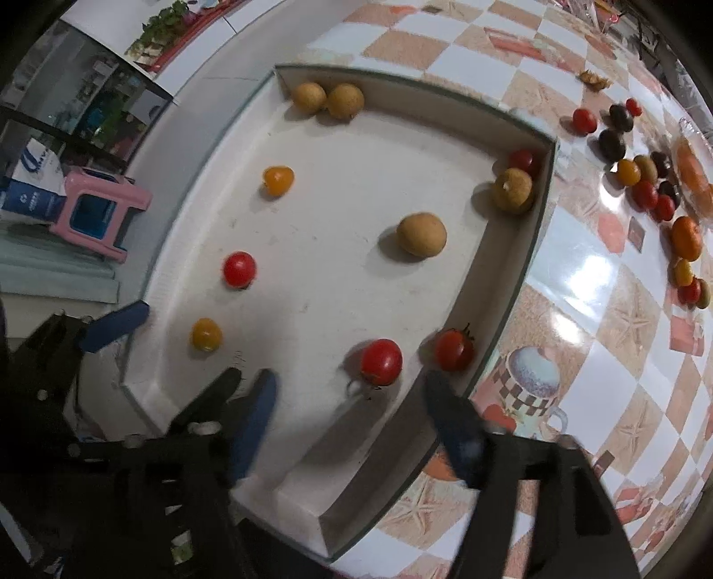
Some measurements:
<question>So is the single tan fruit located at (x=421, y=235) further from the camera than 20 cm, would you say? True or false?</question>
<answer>False</answer>
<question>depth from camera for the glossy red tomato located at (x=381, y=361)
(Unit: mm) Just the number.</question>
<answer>130</answer>
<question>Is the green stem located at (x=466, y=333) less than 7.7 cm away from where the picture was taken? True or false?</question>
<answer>False</answer>
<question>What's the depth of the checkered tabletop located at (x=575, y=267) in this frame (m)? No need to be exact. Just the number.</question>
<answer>0.13</answer>
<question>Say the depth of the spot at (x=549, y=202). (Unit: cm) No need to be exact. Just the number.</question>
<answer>14</answer>
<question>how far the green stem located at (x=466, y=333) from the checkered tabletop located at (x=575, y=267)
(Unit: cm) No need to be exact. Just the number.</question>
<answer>9</answer>
